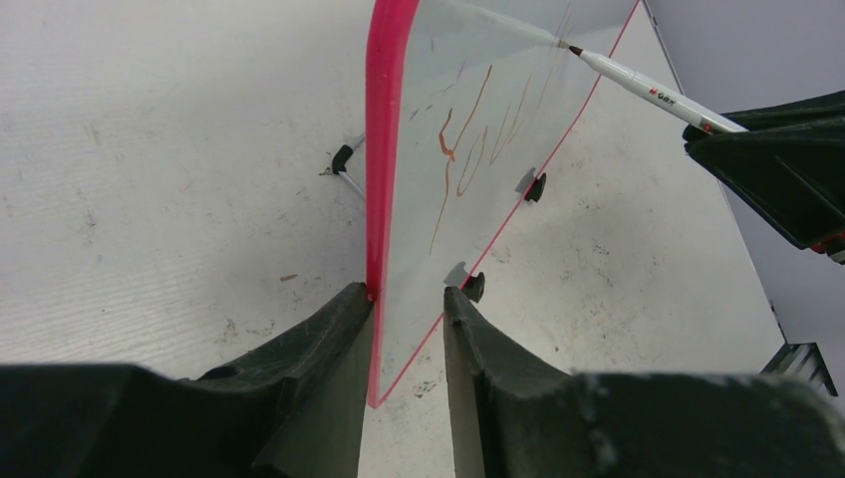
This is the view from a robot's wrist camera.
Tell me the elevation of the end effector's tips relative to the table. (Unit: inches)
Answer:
7.3
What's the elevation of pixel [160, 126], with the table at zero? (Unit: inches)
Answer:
0.0
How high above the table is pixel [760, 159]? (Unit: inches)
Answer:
9.1
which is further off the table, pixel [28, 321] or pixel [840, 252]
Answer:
pixel [840, 252]
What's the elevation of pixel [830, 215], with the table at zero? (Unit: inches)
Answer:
9.6
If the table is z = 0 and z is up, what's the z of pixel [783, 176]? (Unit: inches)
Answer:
9.3
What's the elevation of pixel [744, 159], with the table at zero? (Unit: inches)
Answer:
8.9
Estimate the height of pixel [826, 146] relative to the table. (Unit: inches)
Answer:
10.0
